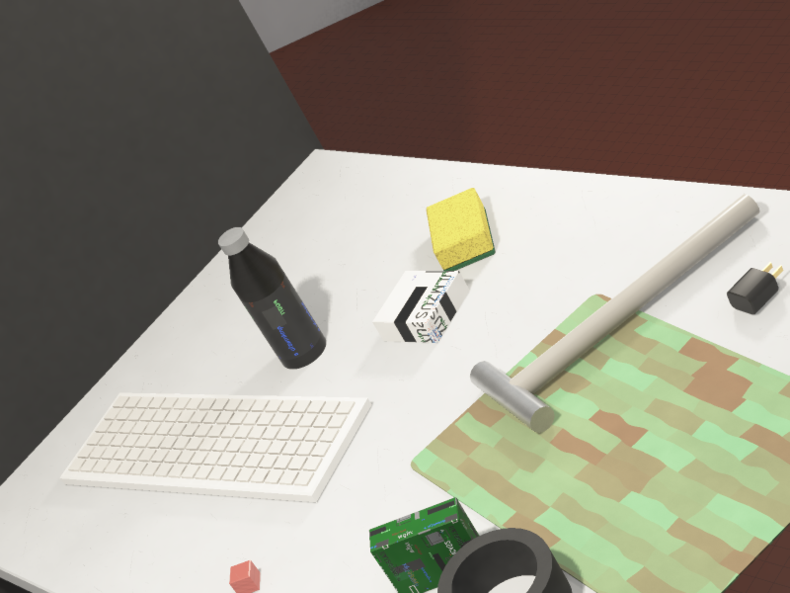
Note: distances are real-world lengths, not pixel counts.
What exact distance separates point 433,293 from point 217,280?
1.234ft

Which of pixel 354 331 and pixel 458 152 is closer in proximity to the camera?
pixel 354 331

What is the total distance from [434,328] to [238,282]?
0.696ft

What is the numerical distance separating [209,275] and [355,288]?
24.6 centimetres

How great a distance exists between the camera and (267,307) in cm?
163.5

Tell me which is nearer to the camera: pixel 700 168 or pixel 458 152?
pixel 700 168

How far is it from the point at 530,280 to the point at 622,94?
147.7 cm

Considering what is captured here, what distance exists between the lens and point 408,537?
131.1 cm

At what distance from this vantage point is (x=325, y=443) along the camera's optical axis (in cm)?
154.1

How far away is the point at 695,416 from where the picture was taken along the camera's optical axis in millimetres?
1367

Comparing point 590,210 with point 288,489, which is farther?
point 590,210

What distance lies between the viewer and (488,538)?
4.260 feet

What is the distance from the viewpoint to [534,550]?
126.5cm

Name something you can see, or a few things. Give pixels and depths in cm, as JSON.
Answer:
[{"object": "hammer", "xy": [605, 320], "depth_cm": 148.5}, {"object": "plug", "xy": [754, 289], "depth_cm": 142.7}]

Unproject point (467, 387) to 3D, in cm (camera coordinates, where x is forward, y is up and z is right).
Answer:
(153.7, -9.1, 7.2)

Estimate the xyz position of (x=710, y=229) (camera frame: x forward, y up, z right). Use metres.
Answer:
(1.514, 0.066, 0.311)

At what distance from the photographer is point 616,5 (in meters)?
3.294

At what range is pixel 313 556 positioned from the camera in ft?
4.753
